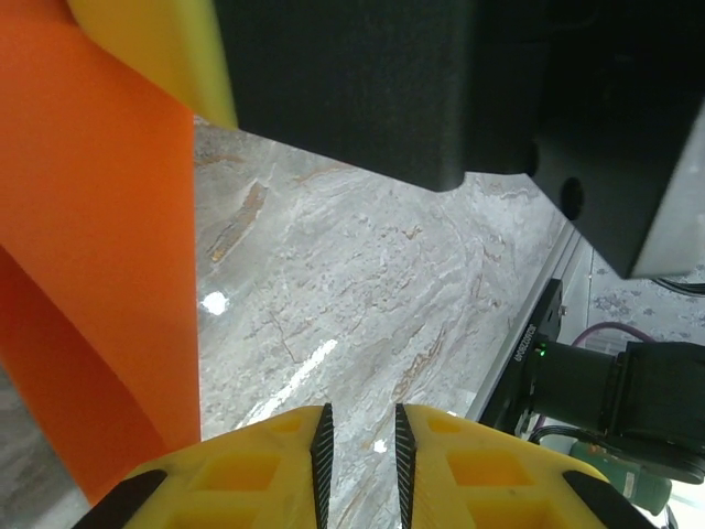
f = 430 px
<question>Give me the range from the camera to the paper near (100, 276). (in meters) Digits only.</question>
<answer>0.08</answer>
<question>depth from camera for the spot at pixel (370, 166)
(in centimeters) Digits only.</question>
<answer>6</answer>
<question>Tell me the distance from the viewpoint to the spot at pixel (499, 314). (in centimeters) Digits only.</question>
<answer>30</answer>
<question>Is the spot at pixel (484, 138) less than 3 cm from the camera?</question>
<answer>No</answer>
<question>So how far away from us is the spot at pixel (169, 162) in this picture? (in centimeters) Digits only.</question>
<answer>9</answer>
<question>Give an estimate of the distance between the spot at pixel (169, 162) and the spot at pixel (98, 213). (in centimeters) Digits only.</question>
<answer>2</answer>
